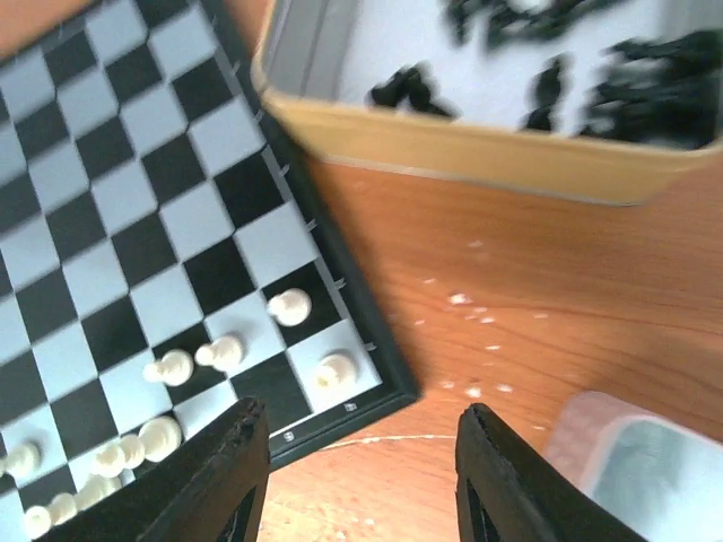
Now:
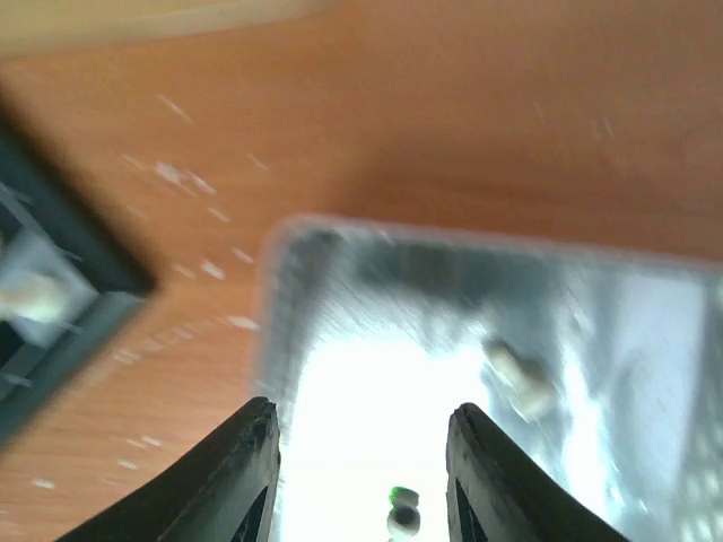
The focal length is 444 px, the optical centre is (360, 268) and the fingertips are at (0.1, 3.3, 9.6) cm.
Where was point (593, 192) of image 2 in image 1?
out of view
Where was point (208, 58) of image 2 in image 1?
[515, 215]
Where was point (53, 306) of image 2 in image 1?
[343, 383]
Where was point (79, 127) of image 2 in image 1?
[390, 236]
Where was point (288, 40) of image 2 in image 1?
[587, 222]
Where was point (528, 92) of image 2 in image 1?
out of view
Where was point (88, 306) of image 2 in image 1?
[369, 391]
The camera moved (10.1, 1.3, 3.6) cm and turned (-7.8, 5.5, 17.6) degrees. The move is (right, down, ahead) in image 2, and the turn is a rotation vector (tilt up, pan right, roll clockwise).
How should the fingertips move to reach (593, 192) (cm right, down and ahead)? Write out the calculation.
Same point in image 1: out of view, so can't triangulate
Estimated depth ≈ 15.9 cm
Right of the camera = (x − centre x) × depth / focal length = (593 − 360) × 15.9 / 444 = 8.3 cm
Down from the camera = (y − centre y) × depth / focal length = (192 − 268) × 15.9 / 444 = -2.7 cm
From the fingertips = (right, down, depth) − fingertips = (8.3, -2.7, 15.9) − (0.1, 3.3, 9.6) = (8.2, -6.0, 6.3) cm
Between the fingers? no
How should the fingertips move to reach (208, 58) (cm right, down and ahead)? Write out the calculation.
Same point in image 1: (515, 215)
Lens distortion: small
Corrected for the turn = (515, 215) rotated by (7.8, -5.5, -17.6) degrees = (441, 117)
Shift in x = 441 − 208 = 233 px
Pixels from centre = 441 − 360 = 81 px
Depth = (focal length × move right − pixels from centre × move ahead) / shift = (444 × 10.1 − 81 × 3.6) / 233 = (4484.4 − 291.6) / 233 = 4192.8 / 233 = 18.0 cm
Right of the camera ≈ -6.3 cm
Down from the camera ≈ -8.7 cm
From the fingertips = (right, down, depth) − fingertips = (-6.3, -8.7, 18.0) − (0.1, 3.3, 9.6) = (-6.4, -12.0, 8.4) cm
Between the fingers? no
